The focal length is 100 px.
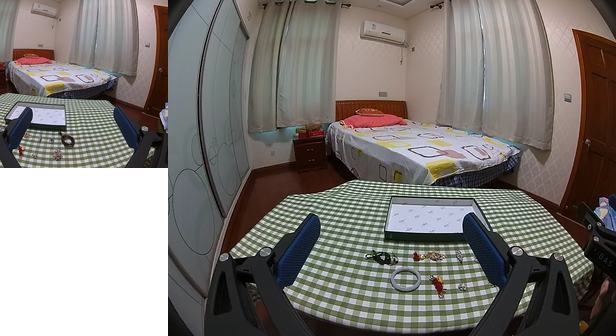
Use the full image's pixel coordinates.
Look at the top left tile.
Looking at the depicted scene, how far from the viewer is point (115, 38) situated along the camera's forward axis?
1656mm

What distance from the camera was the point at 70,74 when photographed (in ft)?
4.644

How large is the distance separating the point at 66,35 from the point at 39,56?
1.012 metres

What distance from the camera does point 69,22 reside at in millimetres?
2485

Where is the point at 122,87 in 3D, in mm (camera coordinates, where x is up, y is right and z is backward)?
(-70, 748, -1827)

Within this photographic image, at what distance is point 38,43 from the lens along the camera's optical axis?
2632 millimetres

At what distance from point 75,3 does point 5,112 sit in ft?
10.205

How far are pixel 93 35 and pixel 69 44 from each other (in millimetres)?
912

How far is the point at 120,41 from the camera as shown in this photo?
1.648 metres

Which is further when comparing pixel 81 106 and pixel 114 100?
pixel 114 100

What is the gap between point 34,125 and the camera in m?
0.402

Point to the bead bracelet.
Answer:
(68, 141)

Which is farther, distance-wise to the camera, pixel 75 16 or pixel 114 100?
pixel 75 16

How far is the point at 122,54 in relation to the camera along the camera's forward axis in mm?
1683

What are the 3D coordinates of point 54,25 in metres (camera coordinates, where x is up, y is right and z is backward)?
(1.972, -0.934, -2.833)

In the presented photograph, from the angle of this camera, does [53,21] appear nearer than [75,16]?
No

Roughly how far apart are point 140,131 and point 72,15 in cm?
309.2

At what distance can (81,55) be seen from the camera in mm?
2232
